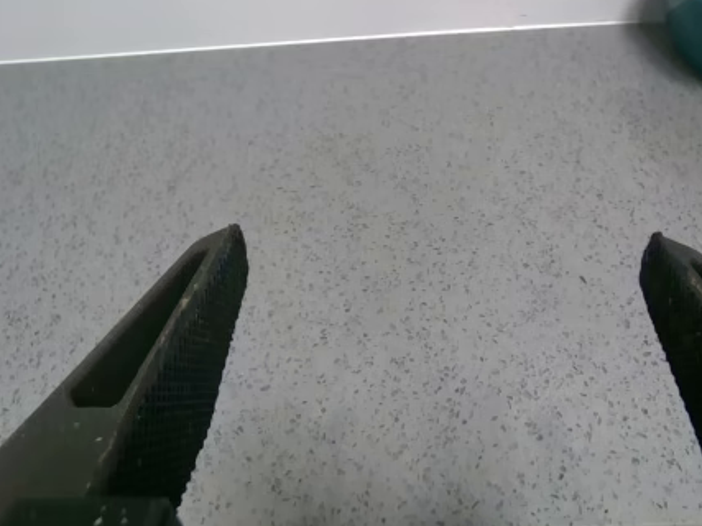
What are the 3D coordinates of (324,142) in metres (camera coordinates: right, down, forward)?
(-0.022, -0.106, 0.472)

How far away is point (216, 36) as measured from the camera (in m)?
0.619

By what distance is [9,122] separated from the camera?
0.551 metres

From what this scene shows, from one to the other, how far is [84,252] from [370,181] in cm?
21.9

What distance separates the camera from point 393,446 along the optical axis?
0.893ft

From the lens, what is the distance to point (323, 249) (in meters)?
0.380

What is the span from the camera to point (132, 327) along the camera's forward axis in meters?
0.089

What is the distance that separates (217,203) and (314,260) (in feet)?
0.353

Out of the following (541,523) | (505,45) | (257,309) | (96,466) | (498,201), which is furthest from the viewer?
(505,45)

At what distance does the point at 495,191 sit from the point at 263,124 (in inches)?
9.02

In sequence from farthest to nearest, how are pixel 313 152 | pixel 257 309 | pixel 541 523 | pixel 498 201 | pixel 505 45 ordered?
pixel 505 45 > pixel 313 152 > pixel 498 201 > pixel 257 309 > pixel 541 523

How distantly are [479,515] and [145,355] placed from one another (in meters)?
0.208

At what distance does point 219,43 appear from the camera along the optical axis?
624mm

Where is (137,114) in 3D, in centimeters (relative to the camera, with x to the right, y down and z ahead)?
(-20.8, -14.6, 53.8)

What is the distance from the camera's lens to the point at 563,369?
29.1 cm

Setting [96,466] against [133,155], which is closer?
[96,466]

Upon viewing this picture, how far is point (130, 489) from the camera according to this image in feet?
0.236

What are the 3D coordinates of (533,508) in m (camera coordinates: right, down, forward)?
(0.086, 0.116, 0.242)

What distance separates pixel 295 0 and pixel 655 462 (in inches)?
21.90

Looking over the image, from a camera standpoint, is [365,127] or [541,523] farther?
[365,127]

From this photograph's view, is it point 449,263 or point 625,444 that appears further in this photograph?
point 449,263

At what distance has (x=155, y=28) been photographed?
0.615 m

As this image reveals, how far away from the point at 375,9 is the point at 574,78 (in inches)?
9.14
